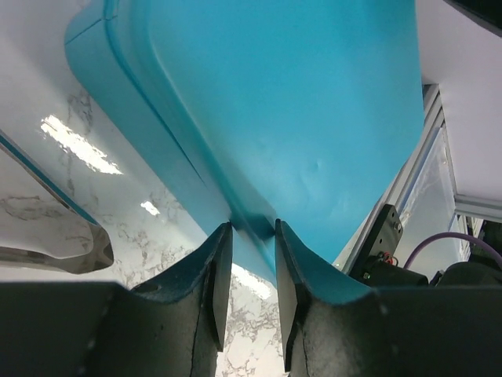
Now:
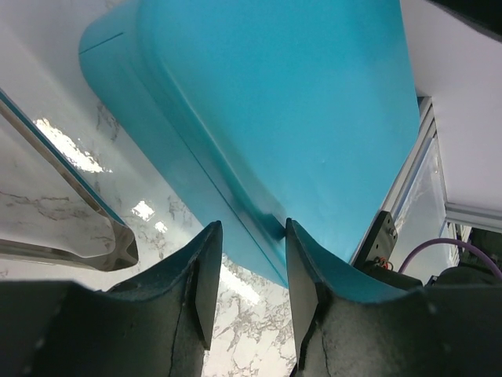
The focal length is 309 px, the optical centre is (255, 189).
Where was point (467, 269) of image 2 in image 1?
[475, 265]
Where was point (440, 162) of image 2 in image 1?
[449, 153]
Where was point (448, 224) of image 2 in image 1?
[458, 216]
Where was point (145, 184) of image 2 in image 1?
[124, 181]
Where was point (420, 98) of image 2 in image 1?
[426, 86]
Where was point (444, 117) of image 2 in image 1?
[453, 105]
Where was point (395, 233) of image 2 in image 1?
[400, 227]
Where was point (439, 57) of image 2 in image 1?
[446, 42]
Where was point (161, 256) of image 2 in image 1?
[145, 255]
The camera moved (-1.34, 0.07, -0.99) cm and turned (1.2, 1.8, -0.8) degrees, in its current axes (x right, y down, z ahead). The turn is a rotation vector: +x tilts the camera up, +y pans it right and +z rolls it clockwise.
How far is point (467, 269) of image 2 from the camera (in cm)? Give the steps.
Match in image 1: (475, 265)
Lens distortion: small
Corrected for the turn = (475, 265) rotated by (-1.2, -1.8, 0.8) degrees = (461, 273)
Disparity in x = 461 - 467 = -6 px, too small to triangulate
Depth ≈ 32.0 cm
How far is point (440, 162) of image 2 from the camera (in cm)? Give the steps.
Match in image 1: (449, 153)
Lens distortion: small
Corrected for the turn = (449, 153) rotated by (-1.2, -1.8, 0.8) degrees = (436, 163)
Disparity in x = 436 - 440 = -4 px, too small to triangulate
Depth ≈ 56.4 cm
